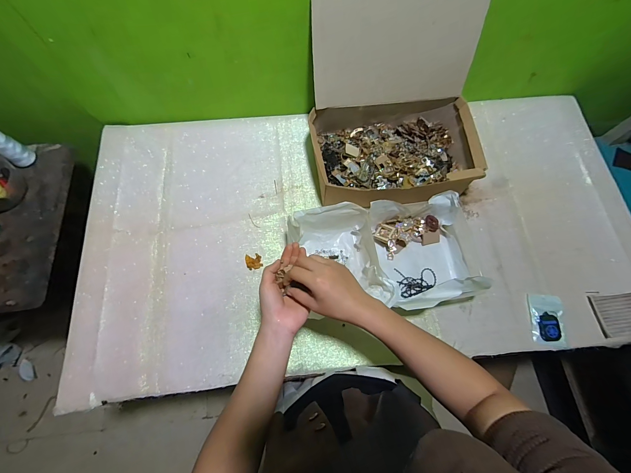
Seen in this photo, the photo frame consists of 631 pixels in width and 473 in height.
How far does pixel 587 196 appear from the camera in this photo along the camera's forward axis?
621mm

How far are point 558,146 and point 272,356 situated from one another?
0.789 m

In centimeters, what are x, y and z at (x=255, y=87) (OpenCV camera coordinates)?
(-13.3, -33.0, 62.3)

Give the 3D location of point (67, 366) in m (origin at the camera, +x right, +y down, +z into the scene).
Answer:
(-0.452, 0.238, 0.514)

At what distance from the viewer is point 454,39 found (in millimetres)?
518

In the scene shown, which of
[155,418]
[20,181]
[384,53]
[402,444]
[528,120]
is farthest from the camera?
[155,418]

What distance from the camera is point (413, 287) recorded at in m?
0.571

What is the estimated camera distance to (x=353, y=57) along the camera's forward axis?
1.783 ft

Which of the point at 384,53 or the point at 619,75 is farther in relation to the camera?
the point at 619,75

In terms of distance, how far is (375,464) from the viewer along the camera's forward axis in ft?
0.870

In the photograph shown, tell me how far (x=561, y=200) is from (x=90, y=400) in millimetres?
1023

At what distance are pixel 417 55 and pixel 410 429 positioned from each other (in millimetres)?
614

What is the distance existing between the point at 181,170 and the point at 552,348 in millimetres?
857

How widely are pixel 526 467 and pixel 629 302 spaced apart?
0.526 meters

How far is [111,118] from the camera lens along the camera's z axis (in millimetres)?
668

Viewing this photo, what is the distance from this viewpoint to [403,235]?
0.575 m

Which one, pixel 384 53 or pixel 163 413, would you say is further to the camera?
pixel 163 413

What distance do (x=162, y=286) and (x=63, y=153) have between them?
416 millimetres

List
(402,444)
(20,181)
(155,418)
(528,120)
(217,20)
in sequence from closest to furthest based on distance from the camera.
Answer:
1. (402,444)
2. (217,20)
3. (20,181)
4. (528,120)
5. (155,418)

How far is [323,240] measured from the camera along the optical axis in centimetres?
59.6

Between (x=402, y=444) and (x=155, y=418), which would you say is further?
(x=155, y=418)

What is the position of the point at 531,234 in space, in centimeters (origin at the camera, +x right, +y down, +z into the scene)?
(46.8, -0.3, 60.9)

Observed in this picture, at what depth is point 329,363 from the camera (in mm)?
529
